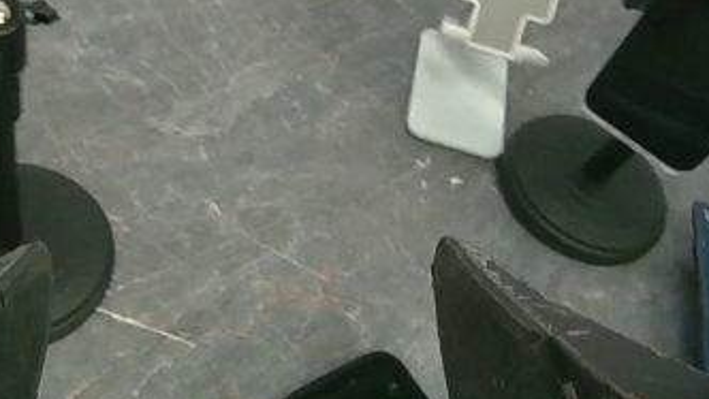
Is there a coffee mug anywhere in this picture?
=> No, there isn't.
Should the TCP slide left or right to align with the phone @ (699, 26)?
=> right
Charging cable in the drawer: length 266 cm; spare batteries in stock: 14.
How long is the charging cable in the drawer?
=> The charging cable in the drawer is 266 cm long.
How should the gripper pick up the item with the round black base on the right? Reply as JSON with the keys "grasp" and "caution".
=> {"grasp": "Hold it by the post or the edge of the round base and lift slowly", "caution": "Avoid knocking the dark flat panel above the base"}
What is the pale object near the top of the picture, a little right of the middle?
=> It looks like a white stand or holder with a flat, rounded rectangular base.
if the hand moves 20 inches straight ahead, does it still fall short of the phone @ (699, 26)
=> no
